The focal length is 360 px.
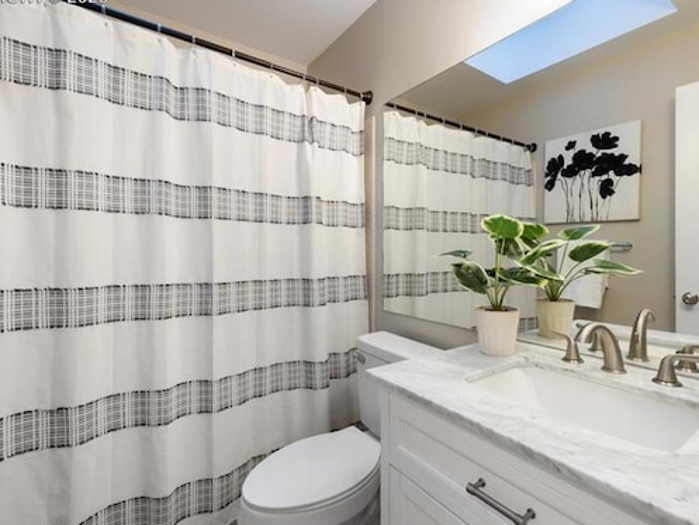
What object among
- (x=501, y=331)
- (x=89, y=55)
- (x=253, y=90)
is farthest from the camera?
(x=253, y=90)

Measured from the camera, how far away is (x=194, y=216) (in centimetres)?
140

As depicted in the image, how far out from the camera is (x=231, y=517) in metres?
1.48

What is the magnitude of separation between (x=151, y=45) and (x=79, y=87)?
0.29 meters

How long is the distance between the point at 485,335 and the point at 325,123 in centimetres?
120

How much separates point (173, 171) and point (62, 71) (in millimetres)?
391

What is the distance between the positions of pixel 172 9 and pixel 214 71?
794mm

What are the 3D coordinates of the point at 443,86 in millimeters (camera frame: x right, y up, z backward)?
(395, 722, -1405)

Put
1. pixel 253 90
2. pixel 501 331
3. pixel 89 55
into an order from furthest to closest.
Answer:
pixel 253 90 → pixel 89 55 → pixel 501 331

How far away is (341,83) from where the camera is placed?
204cm

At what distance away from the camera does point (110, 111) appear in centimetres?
124

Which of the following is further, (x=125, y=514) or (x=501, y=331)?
(x=125, y=514)

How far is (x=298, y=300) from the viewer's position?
1.64 metres

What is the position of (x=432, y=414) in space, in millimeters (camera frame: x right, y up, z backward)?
(190, -337, -781)

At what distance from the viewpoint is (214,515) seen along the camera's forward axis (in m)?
1.44

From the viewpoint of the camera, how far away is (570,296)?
104 cm

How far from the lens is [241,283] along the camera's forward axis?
1484 millimetres

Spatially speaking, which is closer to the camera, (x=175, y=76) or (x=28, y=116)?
(x=28, y=116)

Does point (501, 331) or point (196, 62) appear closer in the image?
point (501, 331)

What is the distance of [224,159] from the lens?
1.43m

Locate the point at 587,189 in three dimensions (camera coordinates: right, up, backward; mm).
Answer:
(727, 223, -1001)

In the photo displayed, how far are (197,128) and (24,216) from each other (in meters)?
0.59

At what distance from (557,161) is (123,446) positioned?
5.65ft
